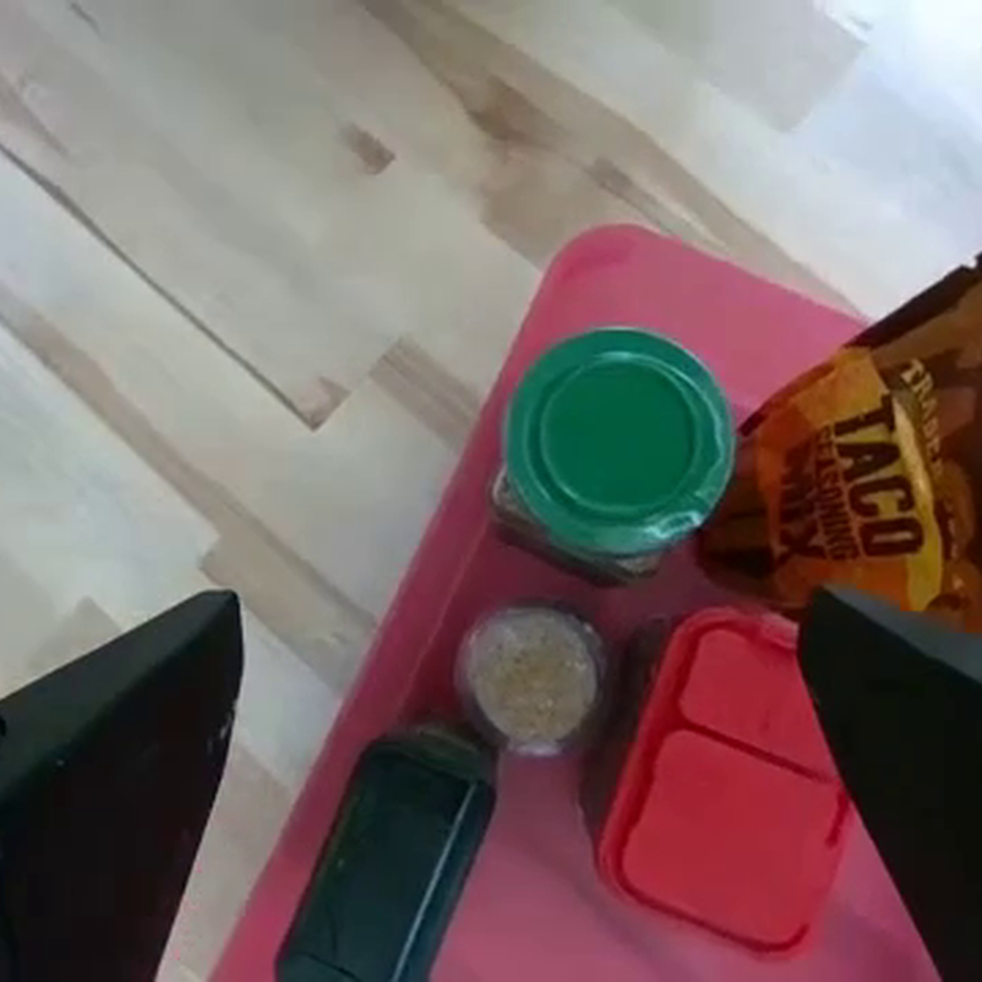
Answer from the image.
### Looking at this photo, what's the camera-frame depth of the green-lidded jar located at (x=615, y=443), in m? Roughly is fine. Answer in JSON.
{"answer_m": 0.17}

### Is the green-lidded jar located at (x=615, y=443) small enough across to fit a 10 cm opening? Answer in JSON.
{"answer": true}

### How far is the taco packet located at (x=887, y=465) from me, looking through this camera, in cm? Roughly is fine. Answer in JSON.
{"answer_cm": 20}

